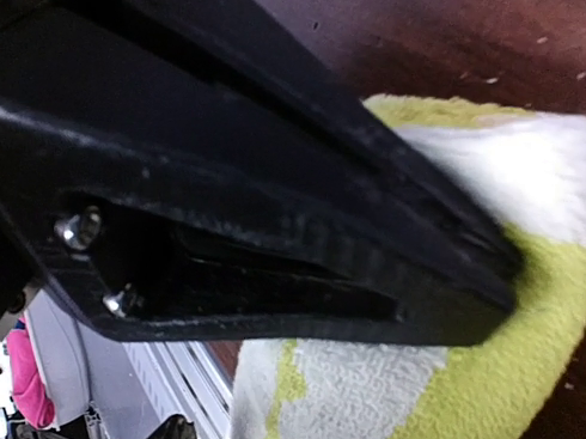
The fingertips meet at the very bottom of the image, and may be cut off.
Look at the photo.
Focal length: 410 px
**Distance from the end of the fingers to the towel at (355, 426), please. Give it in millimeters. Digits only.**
25

